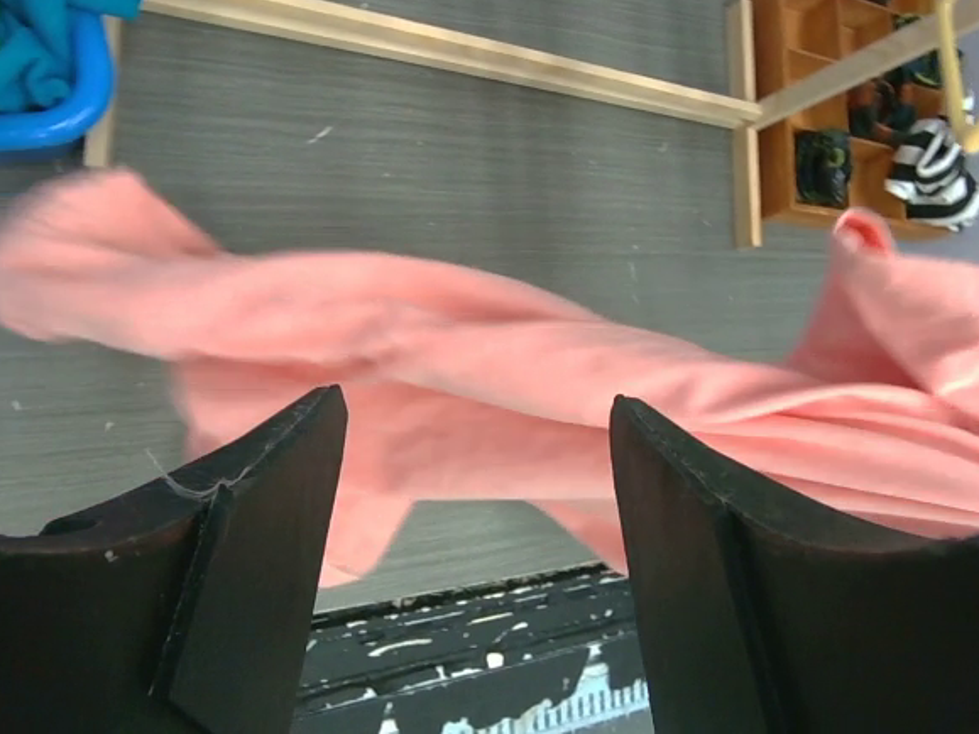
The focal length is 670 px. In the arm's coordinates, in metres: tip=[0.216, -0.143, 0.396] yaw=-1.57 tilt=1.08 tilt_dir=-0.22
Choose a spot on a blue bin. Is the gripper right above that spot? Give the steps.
Blue bin: at (39, 134)
Where the gripper would land: (283, 421)
Gap right in the picture ≈ -0.148 m
Gap up in the picture ≈ 0.146 m
Picture right, in the arm's axes = (cos(yaw), sin(yaw)) = (cos(-1.57), sin(-1.57)) = (0.001, -1.000)
Picture up, in the arm's axes = (-sin(yaw), cos(yaw)) = (1.000, 0.001)
Move = gap right × picture right + gap up × picture up = -0.148 × (0.001, -1.000) + 0.146 × (1.000, 0.001) = (0.146, 0.148) m
Goal = tip + move = (0.216, -0.143) + (0.146, 0.148) = (0.362, 0.005) m
Distance to move = √(0.146² + 0.148²) = 0.208 m
Lined up (within 0.02 m)? 0.208 ≥ 0.02, so no
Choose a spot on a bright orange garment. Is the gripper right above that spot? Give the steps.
Bright orange garment: at (224, 315)
Where the gripper would land: (283, 421)
Gap right in the picture ≈ -0.050 m
Gap up in the picture ≈ 0.049 m
Picture right, in the arm's axes = (cos(yaw), sin(yaw)) = (cos(-1.57), sin(-1.57)) = (0.001, -1.000)
Picture up, in the arm's axes = (-sin(yaw), cos(yaw)) = (1.000, 0.001)
Move = gap right × picture right + gap up × picture up = -0.050 × (0.001, -1.000) + 0.049 × (1.000, 0.001) = (0.049, 0.050) m
Goal = tip + move = (0.216, -0.143) + (0.049, 0.050) = (0.265, -0.093) m
Distance to move = √(0.049² + 0.050²) = 0.070 m
Lined up (within 0.02 m)? 0.070 ≥ 0.02, so no
